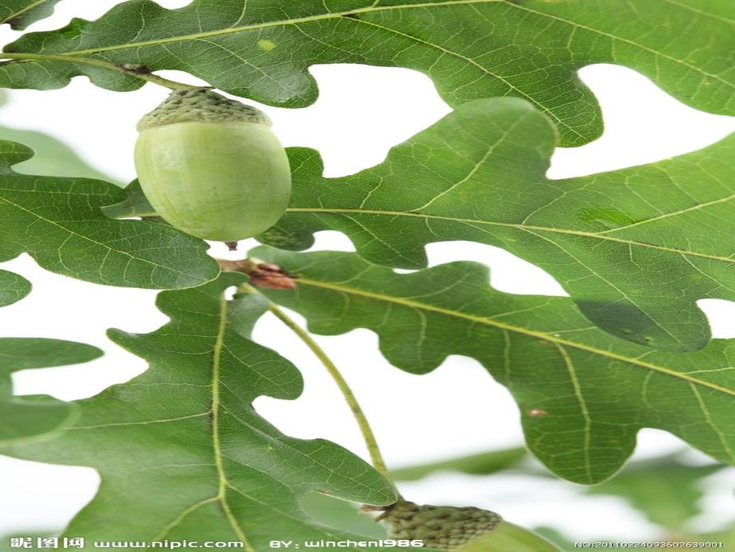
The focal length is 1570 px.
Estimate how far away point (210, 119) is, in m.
0.151
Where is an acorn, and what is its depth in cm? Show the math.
Pixel: (459, 530)
Edge pixels: (378, 517), (560, 549)
Apparent size = √((560 - 378)² + (549 - 517)²) = 185 px
Actual size ≈ 2.1 cm
Distance from the camera = focal length × actual size / apparent size = 1570 × 2.1 / 185 = 17.8 cm
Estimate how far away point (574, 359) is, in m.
0.179
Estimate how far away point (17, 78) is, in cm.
16.0
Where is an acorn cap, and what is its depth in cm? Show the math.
Pixel: (201, 110)
Edge pixels: (144, 115), (267, 115)
Apparent size = 267 - 144 = 123 px
Actual size ≈ 1.2 cm
Distance from the camera = focal length × actual size / apparent size = 1570 × 1.2 / 123 = 15.3 cm
